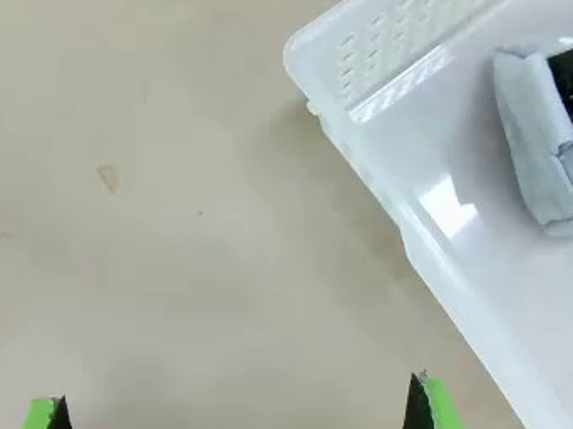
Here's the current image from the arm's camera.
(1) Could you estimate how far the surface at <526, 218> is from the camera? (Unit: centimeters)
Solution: The surface at <526, 218> sits about 24.4 cm away.
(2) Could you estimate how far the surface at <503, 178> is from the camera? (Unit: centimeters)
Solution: The surface at <503, 178> sits about 24.7 cm away.
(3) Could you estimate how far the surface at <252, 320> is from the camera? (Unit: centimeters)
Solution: The surface at <252, 320> sits about 24.3 cm away.
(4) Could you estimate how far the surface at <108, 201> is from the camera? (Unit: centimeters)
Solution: The surface at <108, 201> sits about 25.2 cm away.
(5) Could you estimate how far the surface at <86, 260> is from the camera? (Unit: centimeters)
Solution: The surface at <86, 260> sits about 24.9 cm away.
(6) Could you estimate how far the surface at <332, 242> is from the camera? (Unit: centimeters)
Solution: The surface at <332, 242> sits about 24.7 cm away.
